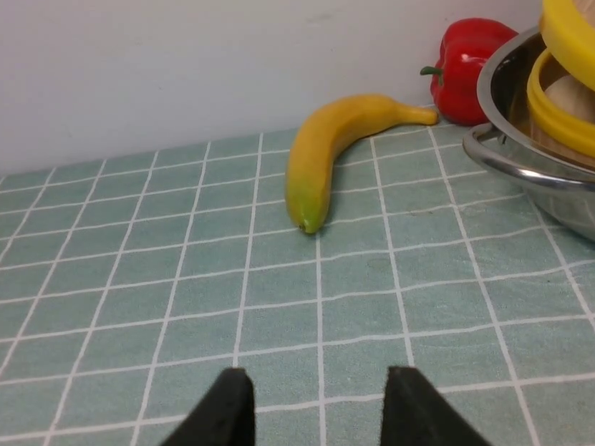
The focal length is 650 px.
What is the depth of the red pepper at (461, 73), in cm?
47.8
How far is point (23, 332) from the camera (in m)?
0.390
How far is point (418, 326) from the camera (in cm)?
34.5
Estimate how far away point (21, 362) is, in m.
0.369
